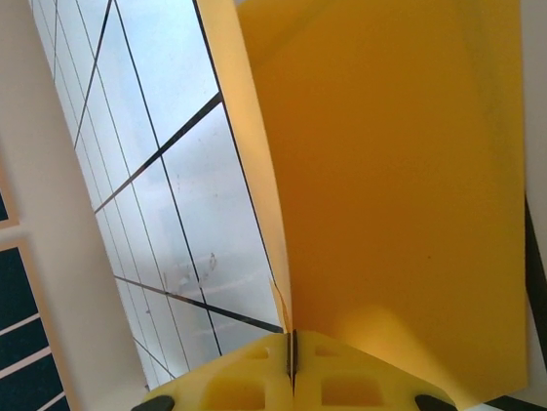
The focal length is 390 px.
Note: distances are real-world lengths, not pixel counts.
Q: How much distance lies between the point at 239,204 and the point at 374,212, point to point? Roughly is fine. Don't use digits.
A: Three inches.
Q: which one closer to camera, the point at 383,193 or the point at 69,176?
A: The point at 383,193.
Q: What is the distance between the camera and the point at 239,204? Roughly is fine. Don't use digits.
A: Six inches.
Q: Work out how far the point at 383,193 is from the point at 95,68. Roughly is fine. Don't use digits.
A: Twelve inches.
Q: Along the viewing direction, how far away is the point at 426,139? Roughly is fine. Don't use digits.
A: Three inches.
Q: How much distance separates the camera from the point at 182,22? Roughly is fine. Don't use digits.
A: Seven inches.
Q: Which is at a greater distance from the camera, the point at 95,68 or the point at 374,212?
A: The point at 95,68.
